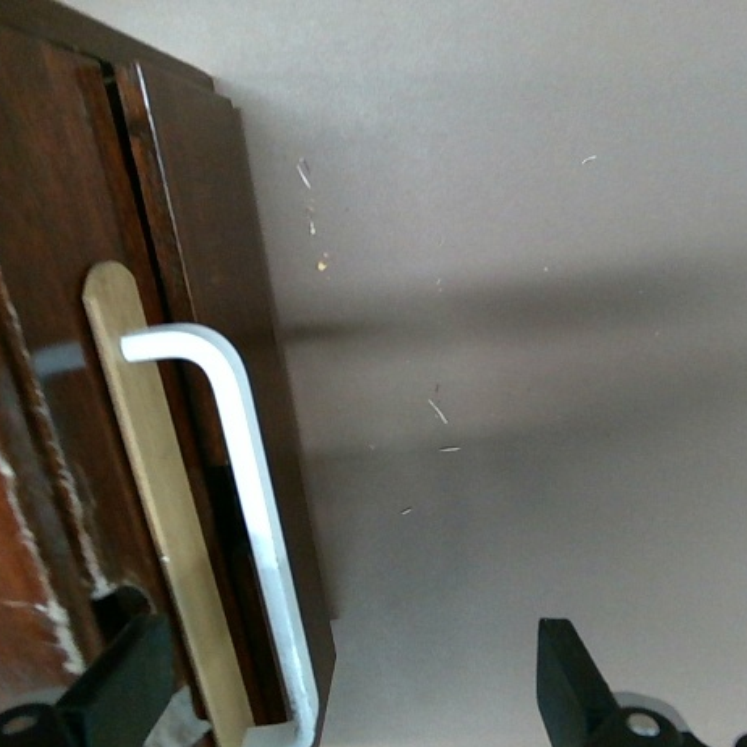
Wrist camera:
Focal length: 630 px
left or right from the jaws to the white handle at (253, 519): left
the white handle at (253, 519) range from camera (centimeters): 19.2
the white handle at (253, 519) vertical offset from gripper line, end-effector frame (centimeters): up 2.2
